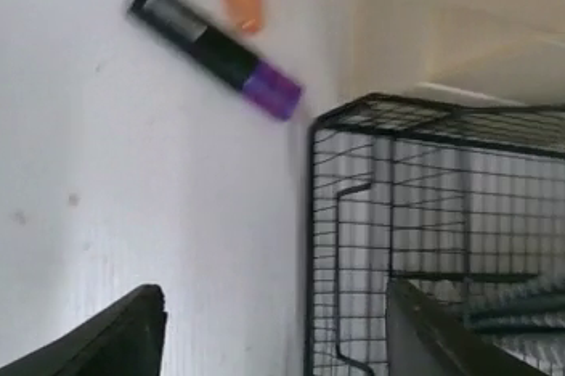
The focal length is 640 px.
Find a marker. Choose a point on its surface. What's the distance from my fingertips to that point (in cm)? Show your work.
Where the fingertips would meet: at (274, 298), depth ~ 14.9 cm
Marker: at (162, 12), depth ~ 33.5 cm
Ahead = object depth - fingertip depth = 33.5 - 14.9 = 18.6 cm
Right of the fingertips ~ -6.6 cm
Down from the fingertips ~ -12.7 cm
Distance = sqrt(ahead**2 + right**2 + down**2) = sqrt(18.6**2 + (-6.6)**2 + (-12.7)**2) = 23.5 cm
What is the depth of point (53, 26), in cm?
32.0
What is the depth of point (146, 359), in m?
0.132
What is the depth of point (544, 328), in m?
0.325
